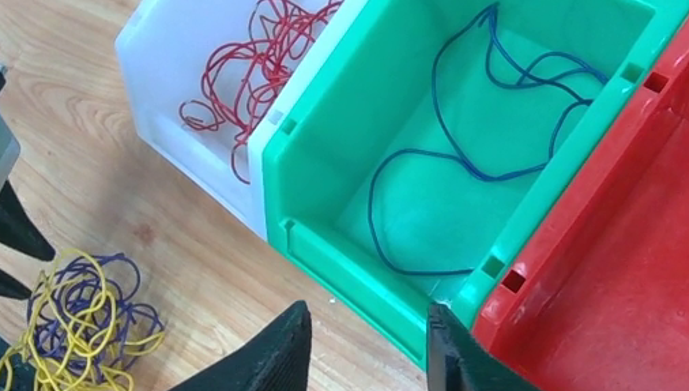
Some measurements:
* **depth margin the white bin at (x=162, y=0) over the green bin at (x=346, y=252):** 4.4 centimetres
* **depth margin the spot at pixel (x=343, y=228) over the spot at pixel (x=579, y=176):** 11.7 centimetres
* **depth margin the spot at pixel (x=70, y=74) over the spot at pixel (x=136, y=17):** 13.2 centimetres
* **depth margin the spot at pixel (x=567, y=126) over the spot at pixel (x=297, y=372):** 16.4 centimetres
